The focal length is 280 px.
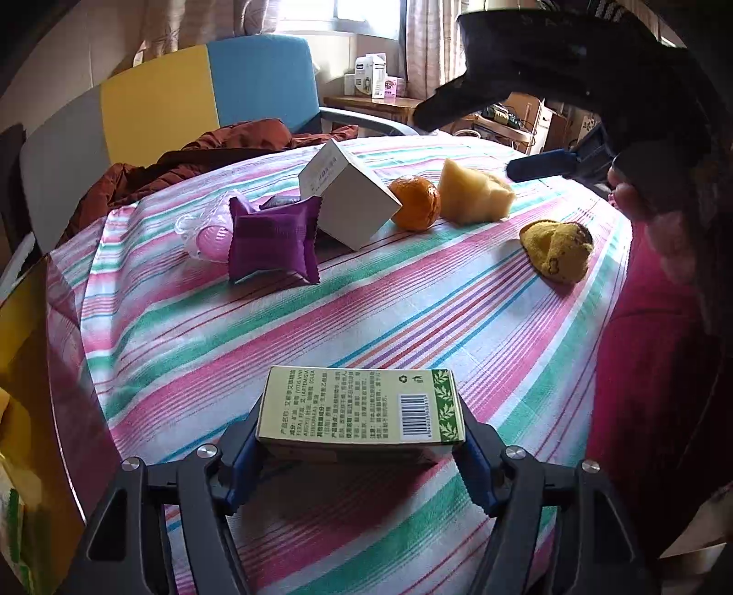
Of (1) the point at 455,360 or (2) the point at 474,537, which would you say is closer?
(2) the point at 474,537

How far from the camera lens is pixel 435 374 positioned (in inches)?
3.86

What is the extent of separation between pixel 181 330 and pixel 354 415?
0.403 ft

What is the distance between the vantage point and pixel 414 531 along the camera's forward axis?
0.279ft

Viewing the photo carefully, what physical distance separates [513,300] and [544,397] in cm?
7.5

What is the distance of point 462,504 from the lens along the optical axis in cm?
9.2

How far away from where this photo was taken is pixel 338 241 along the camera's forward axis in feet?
0.699

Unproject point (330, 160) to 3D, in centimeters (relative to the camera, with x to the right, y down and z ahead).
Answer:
(-2.2, -11.8, 18.4)

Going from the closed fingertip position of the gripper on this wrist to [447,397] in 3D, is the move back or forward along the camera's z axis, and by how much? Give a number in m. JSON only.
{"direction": "back", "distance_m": 0.038}

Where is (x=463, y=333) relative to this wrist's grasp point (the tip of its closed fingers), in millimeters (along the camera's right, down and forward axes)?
(59, -27, 23)

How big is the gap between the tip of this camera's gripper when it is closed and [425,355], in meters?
0.040

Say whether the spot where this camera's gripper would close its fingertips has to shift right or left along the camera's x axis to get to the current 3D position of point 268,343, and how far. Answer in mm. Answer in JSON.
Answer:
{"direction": "left", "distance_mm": 49}

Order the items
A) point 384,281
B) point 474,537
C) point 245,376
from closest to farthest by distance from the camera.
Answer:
point 474,537 < point 245,376 < point 384,281

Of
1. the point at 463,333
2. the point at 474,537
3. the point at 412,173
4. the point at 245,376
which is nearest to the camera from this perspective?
the point at 474,537

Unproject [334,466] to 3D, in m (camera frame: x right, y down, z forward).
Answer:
(-0.010, 0.059, 0.103)

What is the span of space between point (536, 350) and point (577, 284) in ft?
0.365

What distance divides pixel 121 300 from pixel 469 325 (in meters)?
0.259

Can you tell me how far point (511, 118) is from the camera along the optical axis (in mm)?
1203

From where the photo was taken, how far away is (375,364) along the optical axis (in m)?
0.139

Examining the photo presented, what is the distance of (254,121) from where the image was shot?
0.441 m

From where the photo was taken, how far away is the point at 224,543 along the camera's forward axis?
4.1 cm

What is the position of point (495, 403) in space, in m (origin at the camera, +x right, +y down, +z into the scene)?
(0.067, 0.042, 0.124)

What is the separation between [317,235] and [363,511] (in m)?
0.191

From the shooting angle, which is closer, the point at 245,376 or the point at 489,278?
the point at 245,376

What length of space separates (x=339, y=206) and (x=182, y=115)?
0.844 metres

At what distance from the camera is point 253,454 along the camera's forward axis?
0.081 meters

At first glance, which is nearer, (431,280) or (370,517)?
(370,517)
